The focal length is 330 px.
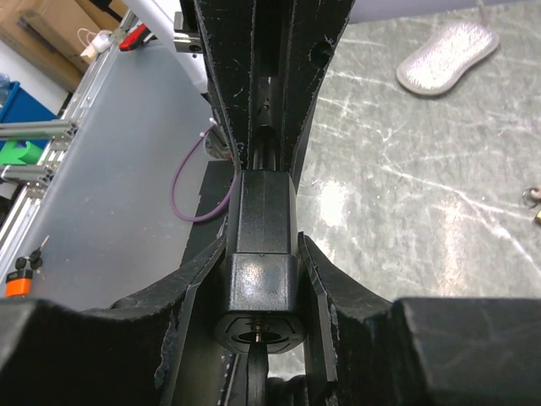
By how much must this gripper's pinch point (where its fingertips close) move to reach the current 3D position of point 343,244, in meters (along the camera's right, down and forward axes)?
(0.094, 0.039, 0.293)

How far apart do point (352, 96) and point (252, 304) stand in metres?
0.513

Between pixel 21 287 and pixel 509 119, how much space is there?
2.641ft

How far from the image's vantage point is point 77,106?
786 mm

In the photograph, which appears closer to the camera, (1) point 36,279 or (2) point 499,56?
(2) point 499,56

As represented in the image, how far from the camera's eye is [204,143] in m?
0.591

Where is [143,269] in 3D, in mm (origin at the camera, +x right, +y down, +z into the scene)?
(-210, 107, 521)

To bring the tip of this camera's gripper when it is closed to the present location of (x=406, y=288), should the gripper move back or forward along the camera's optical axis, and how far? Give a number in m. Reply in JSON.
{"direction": "forward", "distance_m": 0.245}

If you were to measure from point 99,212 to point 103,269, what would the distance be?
117 millimetres

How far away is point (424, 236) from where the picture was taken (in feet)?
1.355

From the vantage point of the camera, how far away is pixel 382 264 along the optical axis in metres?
0.415

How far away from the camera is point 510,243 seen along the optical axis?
0.379 metres

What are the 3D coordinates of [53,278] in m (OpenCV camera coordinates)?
(-0.390, 0.135, 0.575)

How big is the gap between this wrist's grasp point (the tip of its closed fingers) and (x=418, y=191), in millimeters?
351

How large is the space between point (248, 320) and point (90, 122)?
2.615ft

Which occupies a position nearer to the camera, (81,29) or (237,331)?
(237,331)

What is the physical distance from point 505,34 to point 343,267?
43.6cm

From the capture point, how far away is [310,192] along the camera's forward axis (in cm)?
49.1

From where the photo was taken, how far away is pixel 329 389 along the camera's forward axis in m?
0.072

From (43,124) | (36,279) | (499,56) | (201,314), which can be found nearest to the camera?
(201,314)

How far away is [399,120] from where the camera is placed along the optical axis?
495mm

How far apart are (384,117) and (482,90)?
0.457 ft

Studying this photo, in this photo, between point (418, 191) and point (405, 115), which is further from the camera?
point (405, 115)

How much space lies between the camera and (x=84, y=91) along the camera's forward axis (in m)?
0.802

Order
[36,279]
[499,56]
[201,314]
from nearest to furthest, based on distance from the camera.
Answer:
[201,314]
[499,56]
[36,279]

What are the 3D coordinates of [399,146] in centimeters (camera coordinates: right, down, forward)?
(17.7, -7.8, 47.7)

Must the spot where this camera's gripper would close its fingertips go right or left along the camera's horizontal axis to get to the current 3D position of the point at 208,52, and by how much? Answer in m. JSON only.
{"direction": "left", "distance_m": 0.018}
